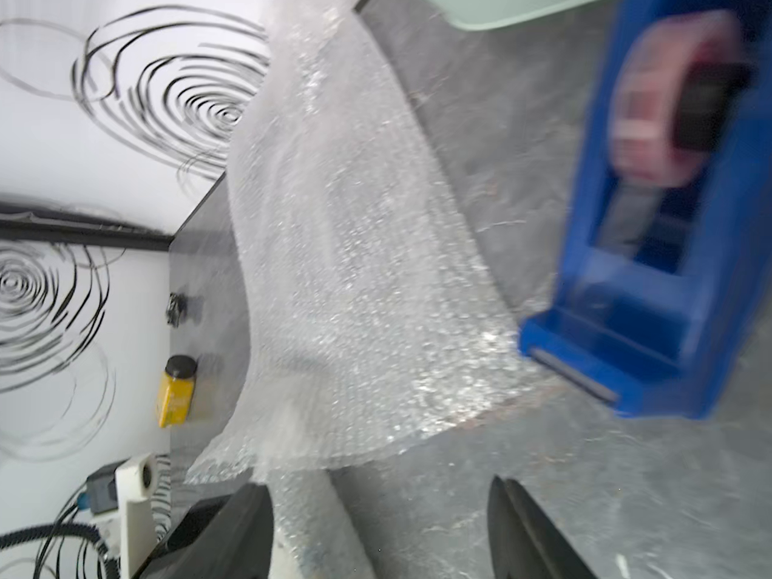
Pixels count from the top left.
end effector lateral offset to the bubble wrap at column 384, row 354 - 0.1 centimetres to the right
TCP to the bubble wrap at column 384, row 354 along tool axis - 19.0 centimetres
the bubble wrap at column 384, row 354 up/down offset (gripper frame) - 10.6 centimetres down
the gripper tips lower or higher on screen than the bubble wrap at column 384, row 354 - lower
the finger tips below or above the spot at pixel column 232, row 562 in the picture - above
